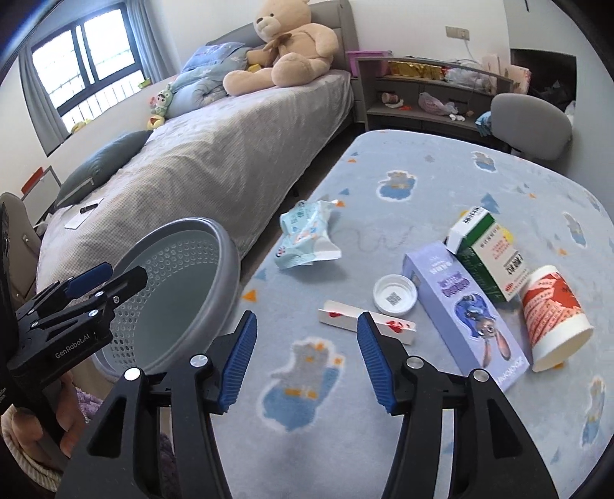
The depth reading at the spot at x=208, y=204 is 0.627m.
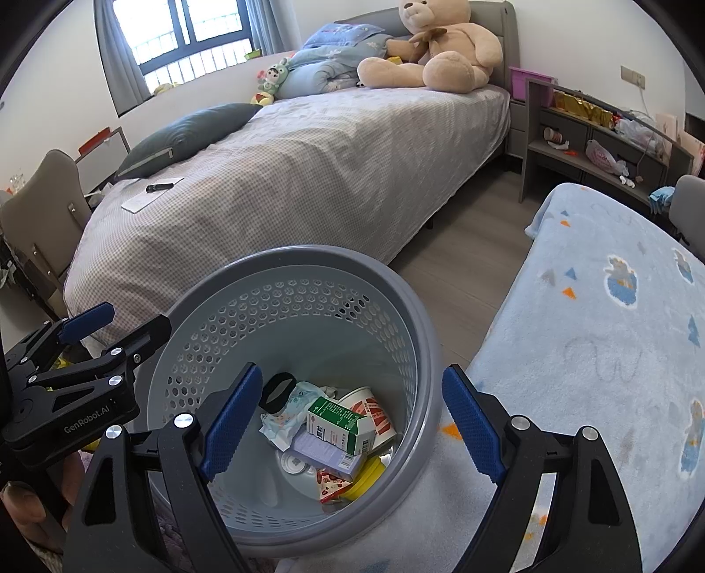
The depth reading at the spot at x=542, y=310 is 0.190m.
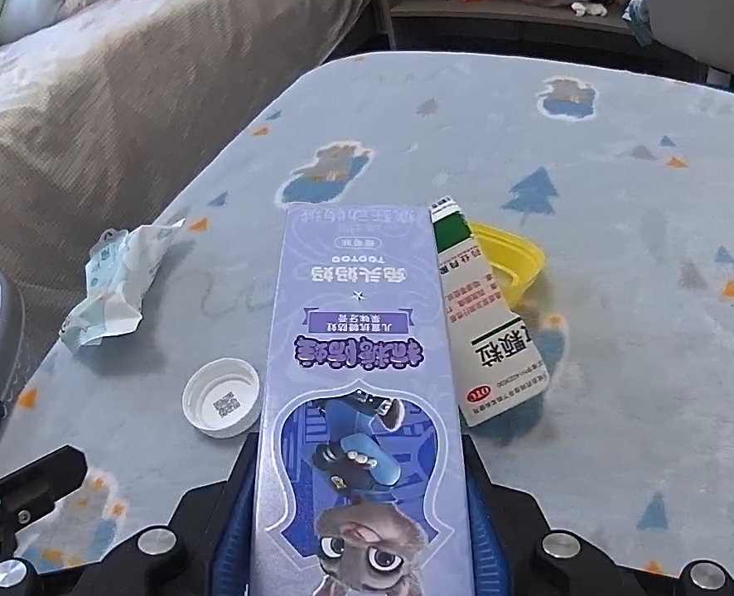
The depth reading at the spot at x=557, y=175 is 0.325m.
